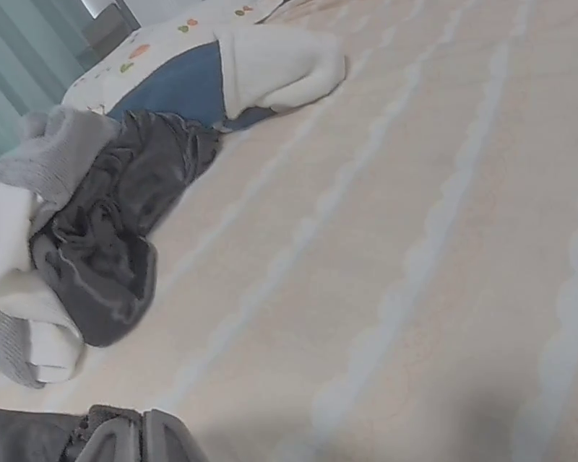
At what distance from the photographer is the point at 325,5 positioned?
654 millimetres

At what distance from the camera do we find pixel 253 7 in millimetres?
733

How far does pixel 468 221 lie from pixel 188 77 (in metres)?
0.29

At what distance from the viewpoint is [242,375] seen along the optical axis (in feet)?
0.62

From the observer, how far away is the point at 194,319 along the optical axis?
230mm

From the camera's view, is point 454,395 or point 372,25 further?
point 372,25

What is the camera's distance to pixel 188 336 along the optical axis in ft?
0.73

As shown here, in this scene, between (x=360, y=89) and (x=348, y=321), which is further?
(x=360, y=89)

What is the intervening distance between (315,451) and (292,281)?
0.322ft

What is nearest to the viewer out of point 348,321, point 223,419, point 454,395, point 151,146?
point 454,395

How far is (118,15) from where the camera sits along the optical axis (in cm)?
113.2

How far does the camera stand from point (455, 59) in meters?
0.34

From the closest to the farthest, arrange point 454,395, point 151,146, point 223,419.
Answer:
point 454,395
point 223,419
point 151,146

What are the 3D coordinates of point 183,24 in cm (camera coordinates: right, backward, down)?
(-18.4, -68.3, -42.0)

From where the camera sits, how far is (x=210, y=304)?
0.770 ft

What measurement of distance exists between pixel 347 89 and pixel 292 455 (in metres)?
0.34

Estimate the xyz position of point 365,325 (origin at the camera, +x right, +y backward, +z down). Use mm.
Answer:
(38, -188, 45)

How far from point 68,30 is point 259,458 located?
167.2 centimetres

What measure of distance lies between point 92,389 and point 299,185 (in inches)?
8.21

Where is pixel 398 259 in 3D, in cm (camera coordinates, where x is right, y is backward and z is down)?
(5.9, -21.1, 1.5)

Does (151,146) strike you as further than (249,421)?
Yes

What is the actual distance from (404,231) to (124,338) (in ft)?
0.62

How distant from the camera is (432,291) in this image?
188 mm
